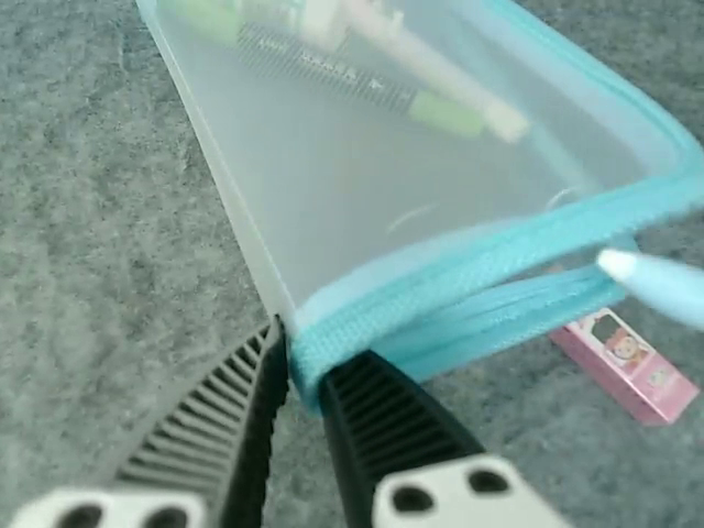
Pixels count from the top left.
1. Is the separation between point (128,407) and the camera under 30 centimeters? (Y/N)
Y
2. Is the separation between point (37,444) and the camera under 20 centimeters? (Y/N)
Y
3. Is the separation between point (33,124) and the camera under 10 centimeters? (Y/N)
N
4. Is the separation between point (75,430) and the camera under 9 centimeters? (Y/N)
N
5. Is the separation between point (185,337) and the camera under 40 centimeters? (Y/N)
Y
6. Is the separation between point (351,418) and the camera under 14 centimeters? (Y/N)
Y
